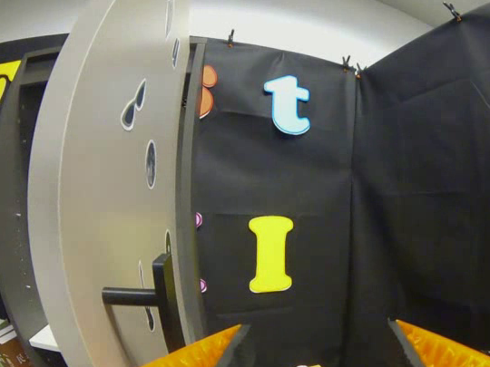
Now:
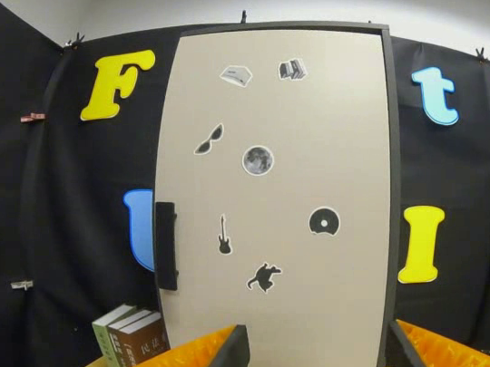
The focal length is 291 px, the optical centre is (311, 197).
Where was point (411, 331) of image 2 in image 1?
on the gripper
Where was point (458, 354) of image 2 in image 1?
on the gripper
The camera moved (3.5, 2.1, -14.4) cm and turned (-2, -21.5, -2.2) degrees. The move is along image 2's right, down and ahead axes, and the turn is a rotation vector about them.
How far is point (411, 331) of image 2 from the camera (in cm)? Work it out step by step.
In image 1: it moves with the camera, so can't triangulate
Depth: about 12.6 cm
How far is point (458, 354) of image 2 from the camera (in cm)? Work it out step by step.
In image 1: it moves with the camera, so can't triangulate
Depth: about 9.3 cm
